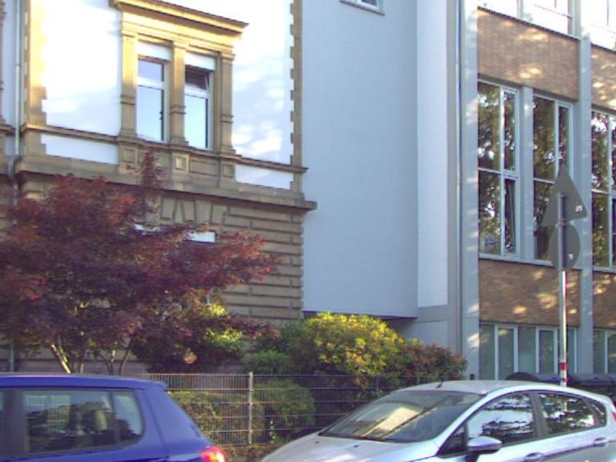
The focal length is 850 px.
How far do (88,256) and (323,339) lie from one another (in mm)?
4254

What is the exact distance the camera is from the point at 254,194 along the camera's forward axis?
64.1 feet

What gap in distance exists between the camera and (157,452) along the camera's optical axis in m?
5.15

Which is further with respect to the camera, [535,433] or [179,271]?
[179,271]

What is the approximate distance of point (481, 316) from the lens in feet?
73.2

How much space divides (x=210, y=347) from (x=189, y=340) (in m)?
0.78

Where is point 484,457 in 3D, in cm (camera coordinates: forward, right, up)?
(683, 140, -174)

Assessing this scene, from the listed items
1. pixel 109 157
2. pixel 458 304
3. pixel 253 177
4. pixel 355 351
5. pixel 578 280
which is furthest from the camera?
pixel 578 280

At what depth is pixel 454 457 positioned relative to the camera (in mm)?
6646

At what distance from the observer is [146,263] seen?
37.8 ft

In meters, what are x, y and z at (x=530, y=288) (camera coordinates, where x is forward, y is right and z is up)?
(23.36, 5.80, -1.54)

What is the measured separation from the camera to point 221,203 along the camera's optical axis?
63.0 feet

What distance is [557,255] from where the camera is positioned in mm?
11589

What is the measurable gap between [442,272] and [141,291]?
39.2ft

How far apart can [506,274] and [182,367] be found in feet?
36.2

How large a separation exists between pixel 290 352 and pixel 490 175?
1052 centimetres

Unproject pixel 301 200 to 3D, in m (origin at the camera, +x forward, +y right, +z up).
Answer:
(20.43, -0.21, 0.67)

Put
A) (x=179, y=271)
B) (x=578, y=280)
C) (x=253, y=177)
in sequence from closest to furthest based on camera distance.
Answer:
(x=179, y=271) → (x=253, y=177) → (x=578, y=280)

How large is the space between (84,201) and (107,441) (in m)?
7.59

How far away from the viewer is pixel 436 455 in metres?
6.57

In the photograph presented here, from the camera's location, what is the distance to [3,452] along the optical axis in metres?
4.58

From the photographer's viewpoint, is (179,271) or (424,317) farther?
(424,317)

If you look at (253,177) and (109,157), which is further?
(253,177)
